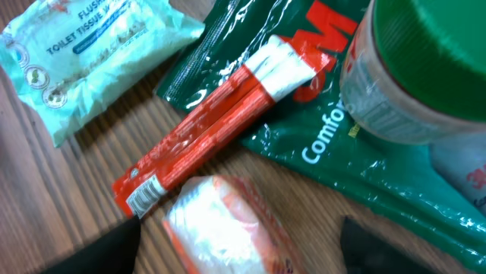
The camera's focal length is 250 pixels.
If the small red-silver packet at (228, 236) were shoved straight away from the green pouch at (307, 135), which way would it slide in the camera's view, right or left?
left
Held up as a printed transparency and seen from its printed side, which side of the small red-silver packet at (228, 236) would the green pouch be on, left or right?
right
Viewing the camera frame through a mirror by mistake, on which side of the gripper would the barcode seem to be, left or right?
right
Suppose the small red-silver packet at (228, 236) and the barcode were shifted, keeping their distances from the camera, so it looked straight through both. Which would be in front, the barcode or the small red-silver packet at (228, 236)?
the small red-silver packet
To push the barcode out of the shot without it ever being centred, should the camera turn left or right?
right
